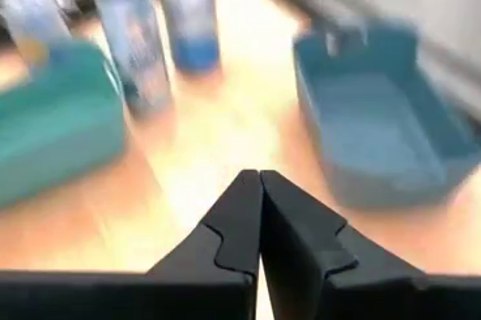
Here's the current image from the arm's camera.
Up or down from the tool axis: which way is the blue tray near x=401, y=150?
The gripper should go down.
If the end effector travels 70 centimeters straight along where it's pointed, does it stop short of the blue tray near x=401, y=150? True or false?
False
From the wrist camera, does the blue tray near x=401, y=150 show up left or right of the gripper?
Right, as far as I can tell.
